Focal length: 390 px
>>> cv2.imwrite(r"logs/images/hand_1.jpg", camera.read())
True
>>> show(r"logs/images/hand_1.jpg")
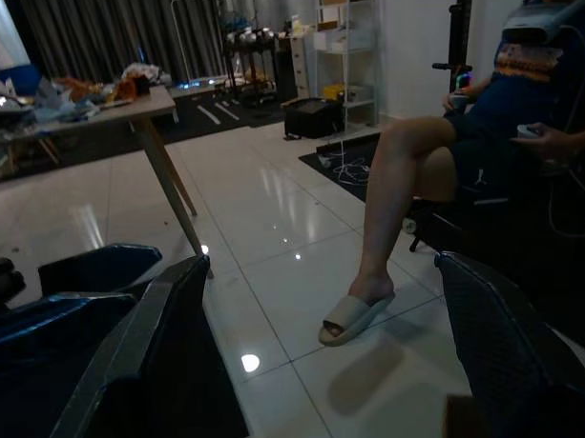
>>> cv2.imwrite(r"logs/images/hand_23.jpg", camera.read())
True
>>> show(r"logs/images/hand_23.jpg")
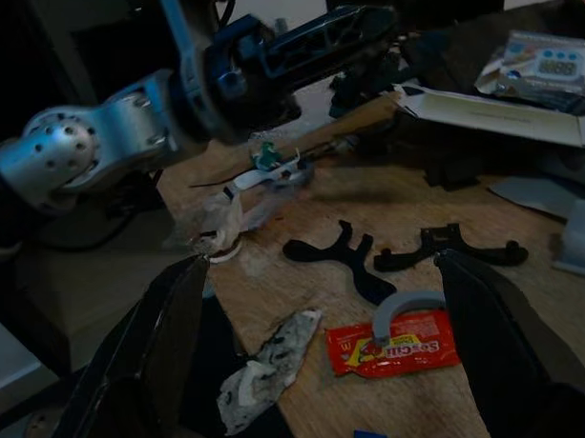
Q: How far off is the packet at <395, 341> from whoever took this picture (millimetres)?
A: approximately 209mm
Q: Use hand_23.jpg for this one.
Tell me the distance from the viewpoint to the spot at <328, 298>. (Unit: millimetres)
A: approximately 255mm
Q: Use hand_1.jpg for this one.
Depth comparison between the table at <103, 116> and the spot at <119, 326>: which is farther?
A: the table at <103, 116>
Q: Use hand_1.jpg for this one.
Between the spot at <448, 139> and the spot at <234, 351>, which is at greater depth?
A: the spot at <234, 351>
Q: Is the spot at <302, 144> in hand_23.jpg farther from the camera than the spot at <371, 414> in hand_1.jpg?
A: no
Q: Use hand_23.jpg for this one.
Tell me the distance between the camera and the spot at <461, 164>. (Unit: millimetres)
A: approximately 321mm
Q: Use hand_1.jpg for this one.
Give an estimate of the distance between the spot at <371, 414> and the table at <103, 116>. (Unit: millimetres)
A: approximately 1220mm
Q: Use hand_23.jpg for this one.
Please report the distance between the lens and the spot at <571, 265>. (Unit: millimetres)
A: approximately 229mm
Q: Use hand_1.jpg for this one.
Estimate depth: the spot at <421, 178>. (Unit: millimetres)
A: approximately 1048mm
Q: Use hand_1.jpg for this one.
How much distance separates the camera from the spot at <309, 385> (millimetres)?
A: approximately 1049mm
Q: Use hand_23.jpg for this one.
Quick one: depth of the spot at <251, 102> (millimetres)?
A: approximately 227mm
